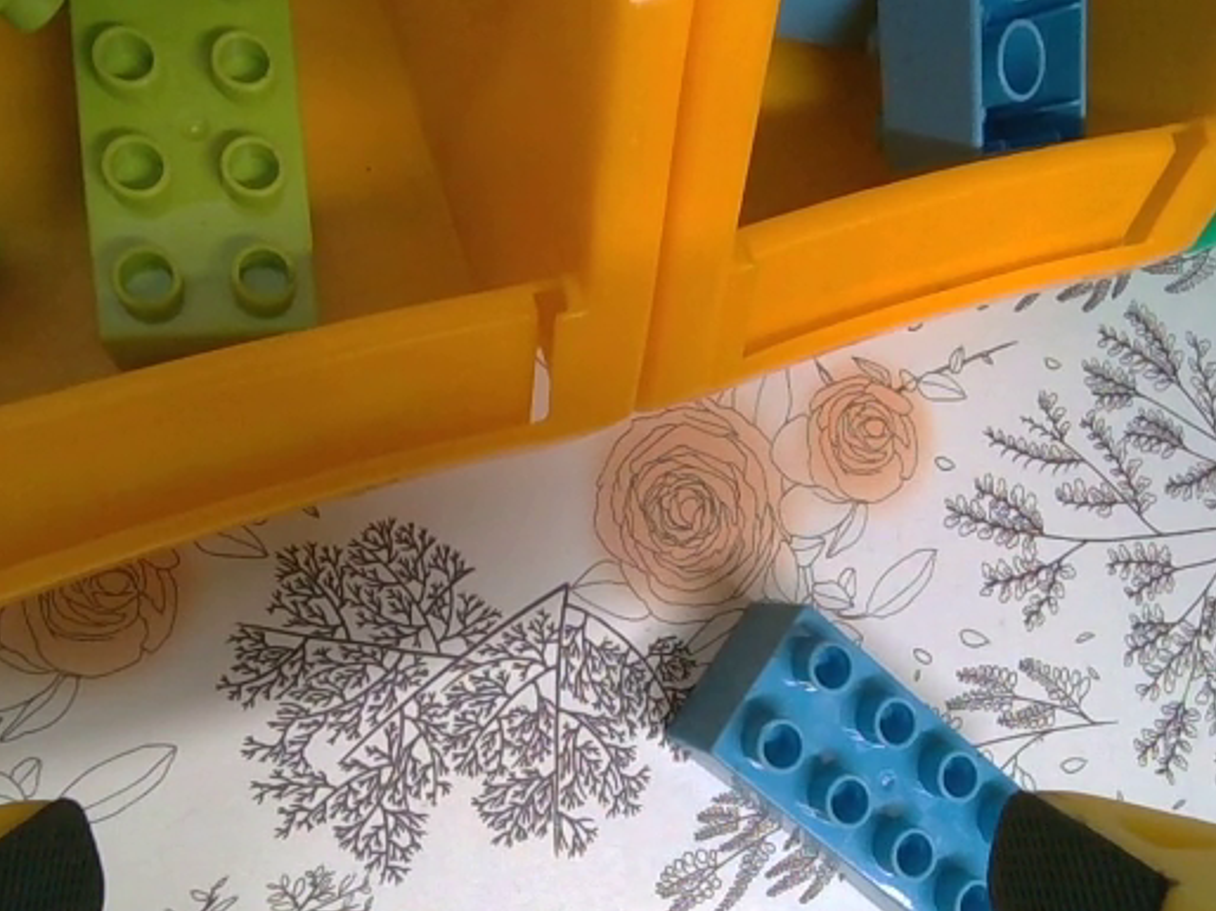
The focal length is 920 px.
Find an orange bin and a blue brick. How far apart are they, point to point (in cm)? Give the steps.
Orange bin: at (803, 252), depth ≈ 13.5 cm
Blue brick: at (791, 715), depth ≈ 15.7 cm
Offset in the image plane ≈ 7.3 cm
Depth offset = 15.7 - 13.5 = 2.2 cm
Straight-line distance = sqrt(offset in the image plane^2 + depth offset^2) = sqrt(7.3^2 + 2.2^2) = 7.6 cm
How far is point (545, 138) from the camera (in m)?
0.119
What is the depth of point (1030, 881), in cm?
8.7
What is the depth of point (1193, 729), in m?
0.205
